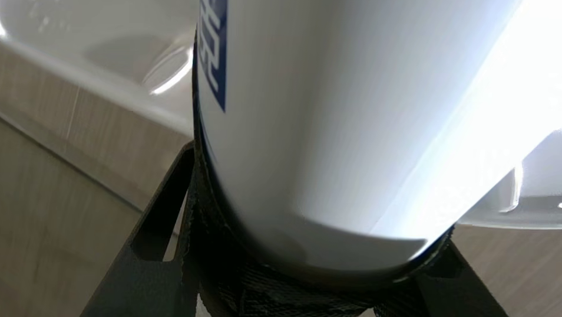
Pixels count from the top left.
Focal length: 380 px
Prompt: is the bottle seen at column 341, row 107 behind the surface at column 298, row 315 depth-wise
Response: No.

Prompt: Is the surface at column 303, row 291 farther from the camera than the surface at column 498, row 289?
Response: No.

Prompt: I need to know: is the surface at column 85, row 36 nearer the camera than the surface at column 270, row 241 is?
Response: No.

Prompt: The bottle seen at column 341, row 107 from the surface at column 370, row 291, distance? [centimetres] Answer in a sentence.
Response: The surface at column 370, row 291 lies at a distance from the bottle seen at column 341, row 107 of about 4.5 centimetres.

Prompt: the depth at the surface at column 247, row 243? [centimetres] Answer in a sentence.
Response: The image puts the surface at column 247, row 243 at a depth of 7.4 centimetres.

